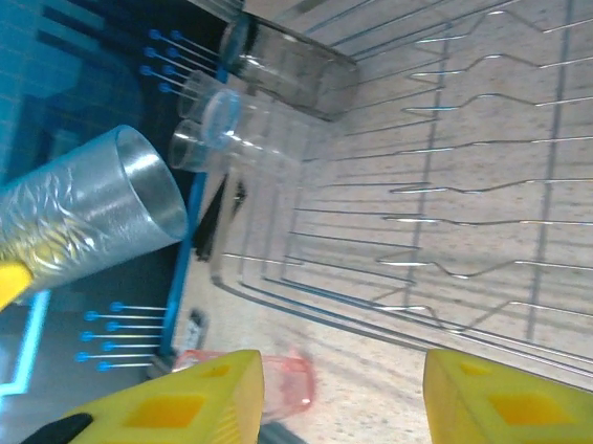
Prompt: Lateral offset, tool tip to the dish rack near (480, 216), in centimeters?
Response: right 12.2 centimetres

Prompt: What is the remaining forward travel for the fingers to reach the dish rack, in centimeters?
Response: 25.3 centimetres

